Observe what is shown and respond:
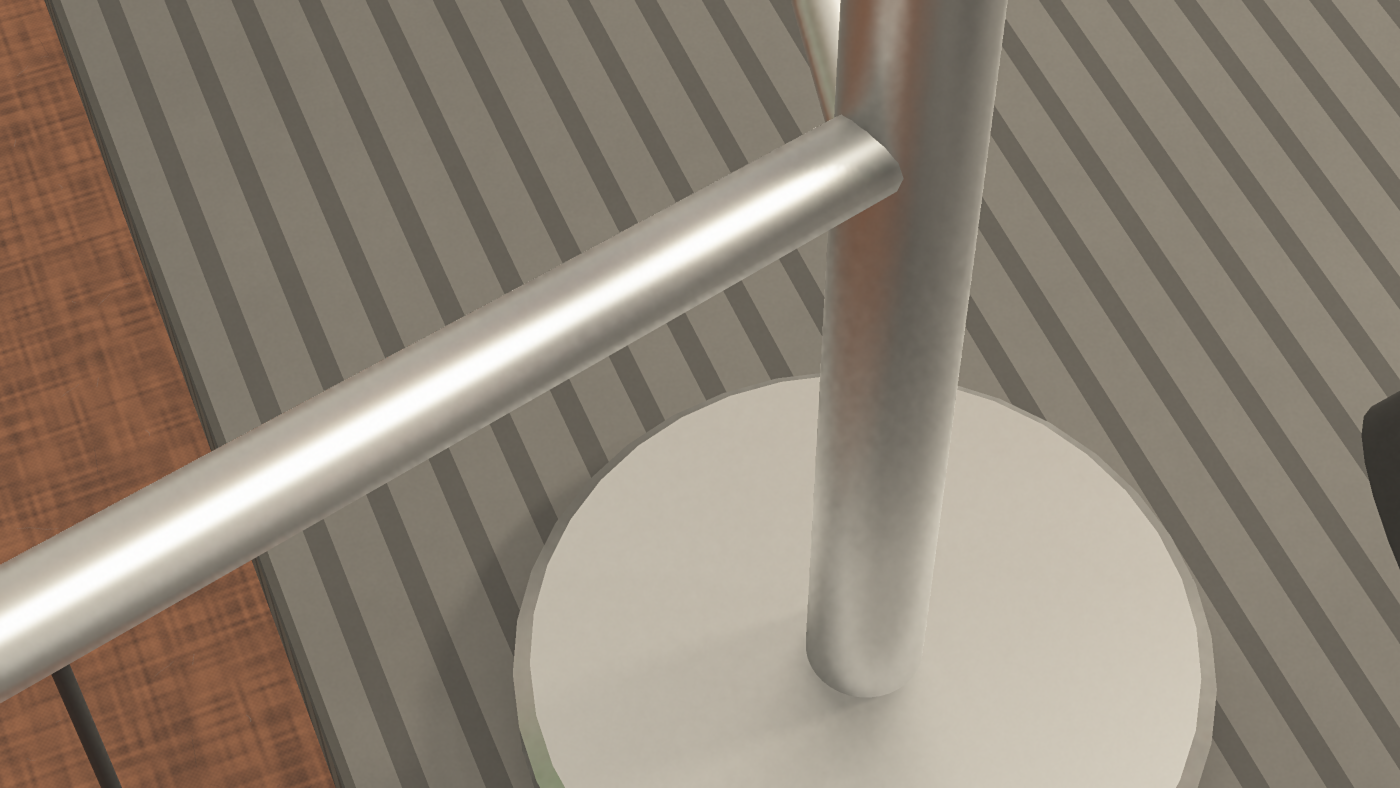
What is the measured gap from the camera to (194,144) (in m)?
0.502

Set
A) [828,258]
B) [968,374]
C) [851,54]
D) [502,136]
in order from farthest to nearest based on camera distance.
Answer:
[502,136] → [968,374] → [828,258] → [851,54]

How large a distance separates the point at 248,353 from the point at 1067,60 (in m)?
0.175

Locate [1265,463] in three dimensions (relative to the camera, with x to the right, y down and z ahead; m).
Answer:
(0.102, 0.013, 0.456)

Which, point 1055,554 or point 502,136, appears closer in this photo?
point 1055,554

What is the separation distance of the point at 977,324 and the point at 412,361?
22.4 cm

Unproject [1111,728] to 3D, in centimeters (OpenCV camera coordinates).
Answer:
(6.7, 5.4, 41.0)

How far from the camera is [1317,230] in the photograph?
0.488 meters

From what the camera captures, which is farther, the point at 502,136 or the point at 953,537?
the point at 502,136

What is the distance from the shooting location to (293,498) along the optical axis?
255 mm

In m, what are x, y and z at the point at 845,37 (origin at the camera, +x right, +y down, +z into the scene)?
(0.017, -0.042, 0.297)

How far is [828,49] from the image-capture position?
0.347 meters

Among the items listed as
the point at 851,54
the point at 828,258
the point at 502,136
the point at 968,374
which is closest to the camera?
the point at 851,54

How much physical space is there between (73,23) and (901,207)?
265mm

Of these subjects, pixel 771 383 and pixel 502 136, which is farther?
pixel 502 136

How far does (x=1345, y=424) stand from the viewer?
1.513 ft

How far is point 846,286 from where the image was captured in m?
0.330

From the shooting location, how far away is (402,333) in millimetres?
475

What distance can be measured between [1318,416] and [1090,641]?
0.244 feet

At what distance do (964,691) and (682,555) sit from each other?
0.174 feet

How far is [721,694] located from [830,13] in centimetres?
12.1

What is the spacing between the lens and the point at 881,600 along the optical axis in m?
0.388

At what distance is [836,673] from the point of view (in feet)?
1.345
